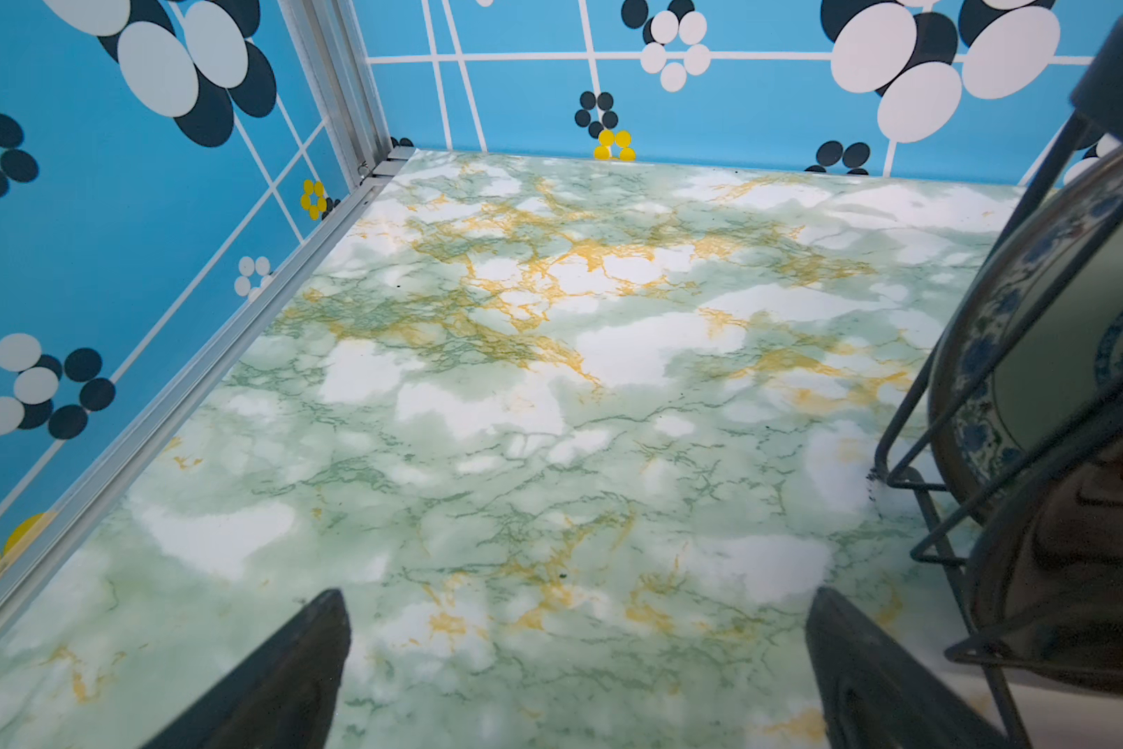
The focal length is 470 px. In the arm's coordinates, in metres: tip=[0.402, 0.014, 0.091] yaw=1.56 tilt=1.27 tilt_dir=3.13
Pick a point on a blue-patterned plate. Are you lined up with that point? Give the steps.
Blue-patterned plate: at (967, 422)
Going straight down, the gripper lands at: (572, 708)
Gap right in the picture ≈ 0.133 m
Gap up in the picture ≈ 0.062 m
Picture right, in the arm's axes = (cos(yaw), sin(yaw)) = (cos(1.56), sin(1.56)) = (0.011, 1.000)
Picture up, in the arm's axes = (-sin(yaw), cos(yaw)) = (-1.000, 0.011)
Move = gap right × picture right + gap up × picture up = 0.133 × (0.011, 1.000) + 0.062 × (-1.000, 0.011) = (-0.061, 0.134) m
New position = tip + move = (0.402, 0.014) + (-0.061, 0.134) = (0.341, 0.148) m
Distance to move = √((-0.061)² + 0.134²) = 0.147 m
Lined up (within 0.02 m)? 0.147 ≥ 0.02, so no
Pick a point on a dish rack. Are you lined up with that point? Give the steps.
Dish rack: at (1017, 226)
Going straight down, the gripper lands at: (572, 708)
Gap right in the picture ≈ 0.134 m
Gap up in the picture ≈ 0.089 m
Picture right, in the arm's axes = (cos(yaw), sin(yaw)) = (cos(1.56), sin(1.56)) = (0.011, 1.000)
Picture up, in the arm's axes = (-sin(yaw), cos(yaw)) = (-1.000, 0.011)
Move = gap right × picture right + gap up × picture up = 0.134 × (0.011, 1.000) + 0.089 × (-1.000, 0.011) = (-0.088, 0.135) m
New position = tip + move = (0.402, 0.014) + (-0.088, 0.135) = (0.314, 0.149) m
Distance to move = √((-0.088)² + 0.135²) = 0.161 m
Lined up (within 0.02 m)? 0.161 ≥ 0.02, so no
